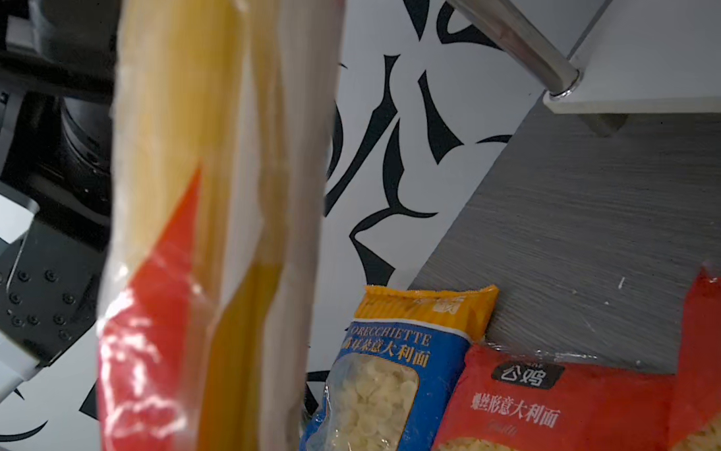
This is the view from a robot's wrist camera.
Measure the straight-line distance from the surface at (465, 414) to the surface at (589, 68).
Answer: 12.3 inches.
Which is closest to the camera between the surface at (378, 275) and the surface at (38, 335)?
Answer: The surface at (38, 335).
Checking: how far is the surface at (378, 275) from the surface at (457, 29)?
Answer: 12.9 inches.
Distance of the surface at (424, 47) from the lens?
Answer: 26.0 inches.
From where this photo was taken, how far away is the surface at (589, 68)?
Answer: 19.1 inches.
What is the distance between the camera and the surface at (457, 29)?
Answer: 26.4 inches.
